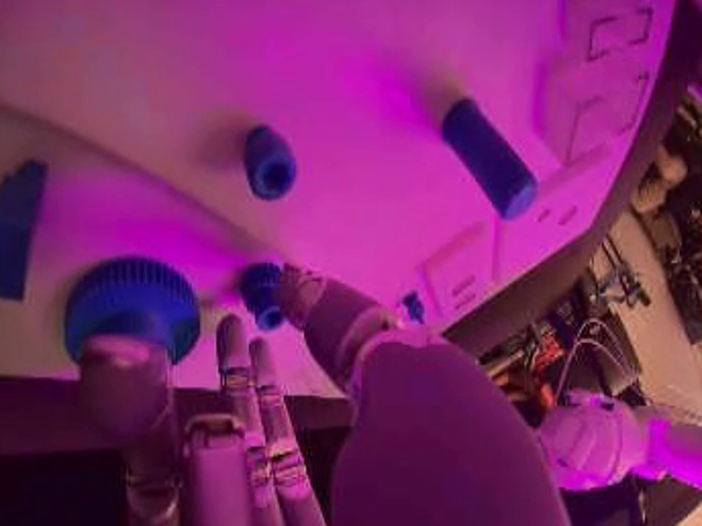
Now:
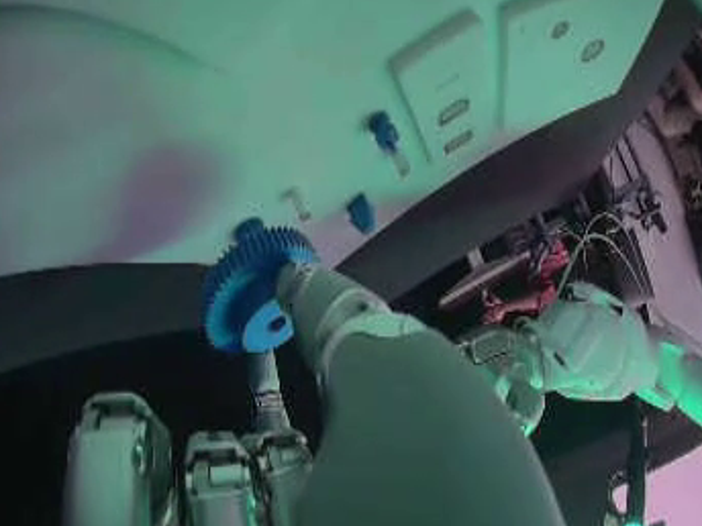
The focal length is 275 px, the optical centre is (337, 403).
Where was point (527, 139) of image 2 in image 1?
[518, 280]
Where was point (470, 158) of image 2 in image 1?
[473, 305]
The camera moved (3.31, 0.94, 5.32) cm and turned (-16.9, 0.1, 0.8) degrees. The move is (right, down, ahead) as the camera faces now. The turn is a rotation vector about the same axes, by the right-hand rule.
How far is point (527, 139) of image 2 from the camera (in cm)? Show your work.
Same point in image 1: (518, 280)
Lens distortion: too large to triangulate
Depth ≈ 19.1 cm
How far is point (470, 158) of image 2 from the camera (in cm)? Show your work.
Same point in image 1: (473, 305)
Lens distortion: too large to triangulate
Depth ≈ 20.1 cm
